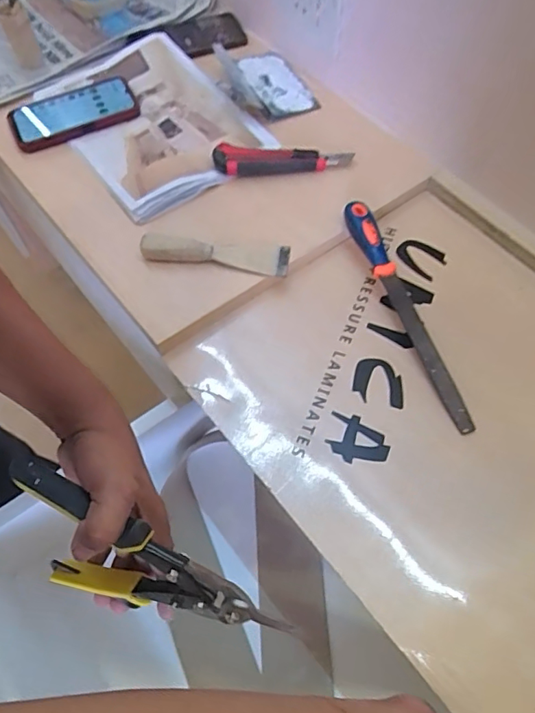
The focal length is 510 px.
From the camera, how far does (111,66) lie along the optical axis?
0.832 m

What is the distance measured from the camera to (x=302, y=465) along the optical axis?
0.490 m

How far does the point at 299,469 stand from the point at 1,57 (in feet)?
2.543

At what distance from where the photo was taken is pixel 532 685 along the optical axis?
371mm

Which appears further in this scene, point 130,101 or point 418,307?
point 130,101

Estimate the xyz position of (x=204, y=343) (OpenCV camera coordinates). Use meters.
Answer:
(-0.067, -0.011, 0.563)

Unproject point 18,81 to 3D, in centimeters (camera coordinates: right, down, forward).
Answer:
(-35.9, -38.8, 81.6)

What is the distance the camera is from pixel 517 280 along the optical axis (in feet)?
1.954

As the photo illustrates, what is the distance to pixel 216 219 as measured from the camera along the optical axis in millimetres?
643

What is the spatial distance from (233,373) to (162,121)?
0.400 metres

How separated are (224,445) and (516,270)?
15.47 inches

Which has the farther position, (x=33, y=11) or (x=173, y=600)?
(x=33, y=11)

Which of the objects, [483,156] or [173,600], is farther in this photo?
[483,156]

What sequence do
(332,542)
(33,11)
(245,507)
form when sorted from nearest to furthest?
(332,542) → (245,507) → (33,11)

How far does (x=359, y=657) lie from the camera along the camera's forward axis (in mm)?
506

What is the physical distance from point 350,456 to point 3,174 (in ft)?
2.055

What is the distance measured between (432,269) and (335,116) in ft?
0.895

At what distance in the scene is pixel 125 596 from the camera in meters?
0.396

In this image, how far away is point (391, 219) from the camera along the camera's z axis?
0.656 meters

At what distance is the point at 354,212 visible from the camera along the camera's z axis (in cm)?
62.1

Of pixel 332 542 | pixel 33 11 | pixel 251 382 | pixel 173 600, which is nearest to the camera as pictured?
pixel 173 600

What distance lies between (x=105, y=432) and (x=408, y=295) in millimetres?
372

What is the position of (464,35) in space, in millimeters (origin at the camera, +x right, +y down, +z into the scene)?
(230, -364, 647)
